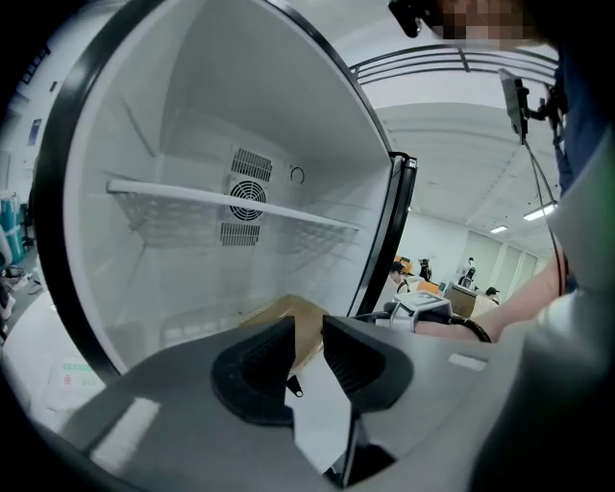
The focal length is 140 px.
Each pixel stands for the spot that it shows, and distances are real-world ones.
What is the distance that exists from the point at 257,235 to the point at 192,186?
0.170 m

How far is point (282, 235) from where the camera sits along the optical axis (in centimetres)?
38.6

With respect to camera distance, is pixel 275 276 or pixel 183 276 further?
pixel 275 276

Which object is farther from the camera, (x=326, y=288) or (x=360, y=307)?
(x=326, y=288)

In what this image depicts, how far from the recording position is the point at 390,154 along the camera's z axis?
9.69 inches

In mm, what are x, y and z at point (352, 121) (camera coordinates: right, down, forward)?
(65, -180, 166)

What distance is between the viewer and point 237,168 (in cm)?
24.7

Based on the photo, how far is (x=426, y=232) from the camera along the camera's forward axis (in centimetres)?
473.2

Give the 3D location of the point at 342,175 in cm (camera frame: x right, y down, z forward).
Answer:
(8.7, -17.4, 32.9)

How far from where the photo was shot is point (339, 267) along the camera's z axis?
0.342 m

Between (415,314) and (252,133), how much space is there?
1.332 feet

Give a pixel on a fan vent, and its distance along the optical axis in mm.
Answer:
(247, 194), 271 mm

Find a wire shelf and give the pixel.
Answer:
(211, 207)

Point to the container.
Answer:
(280, 307)

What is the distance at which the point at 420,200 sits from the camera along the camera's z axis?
3.918m

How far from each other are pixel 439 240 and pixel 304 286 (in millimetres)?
6405

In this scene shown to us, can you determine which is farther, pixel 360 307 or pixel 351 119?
pixel 360 307

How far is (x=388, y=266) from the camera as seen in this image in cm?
29.3

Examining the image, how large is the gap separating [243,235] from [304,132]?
0.241 meters

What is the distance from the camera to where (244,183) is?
0.862ft
